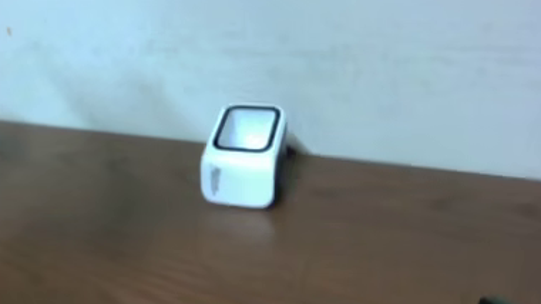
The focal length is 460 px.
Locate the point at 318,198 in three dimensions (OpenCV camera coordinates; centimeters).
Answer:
(5.5, 5.6, 55.7)

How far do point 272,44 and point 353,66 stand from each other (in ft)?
0.356

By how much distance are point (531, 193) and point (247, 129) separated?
0.338 metres

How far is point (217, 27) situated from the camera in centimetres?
63.1

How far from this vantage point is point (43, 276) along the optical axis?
429mm

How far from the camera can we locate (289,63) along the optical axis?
24.48 inches

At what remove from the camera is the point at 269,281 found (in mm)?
424

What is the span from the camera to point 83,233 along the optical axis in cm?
49.5

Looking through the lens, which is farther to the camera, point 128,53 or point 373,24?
point 128,53

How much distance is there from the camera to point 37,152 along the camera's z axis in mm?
696

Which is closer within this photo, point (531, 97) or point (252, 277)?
point (252, 277)

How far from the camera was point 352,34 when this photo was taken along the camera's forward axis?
584mm

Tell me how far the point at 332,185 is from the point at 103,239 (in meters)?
0.282

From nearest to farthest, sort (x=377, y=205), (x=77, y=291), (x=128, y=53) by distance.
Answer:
(x=77, y=291) < (x=377, y=205) < (x=128, y=53)

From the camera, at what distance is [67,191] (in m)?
0.584

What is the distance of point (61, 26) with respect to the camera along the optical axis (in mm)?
708

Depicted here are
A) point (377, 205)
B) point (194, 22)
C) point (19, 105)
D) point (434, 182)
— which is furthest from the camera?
point (19, 105)

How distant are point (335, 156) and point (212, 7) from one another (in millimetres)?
262

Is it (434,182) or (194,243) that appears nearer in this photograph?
(194,243)

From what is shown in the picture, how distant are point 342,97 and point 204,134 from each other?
0.218 m

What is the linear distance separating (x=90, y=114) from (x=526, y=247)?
2.119 feet

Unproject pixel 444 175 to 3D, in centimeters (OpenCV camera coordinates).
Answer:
(21.7, 3.1, 60.3)

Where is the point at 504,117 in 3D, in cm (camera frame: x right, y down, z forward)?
(27.2, -4.0, 57.2)
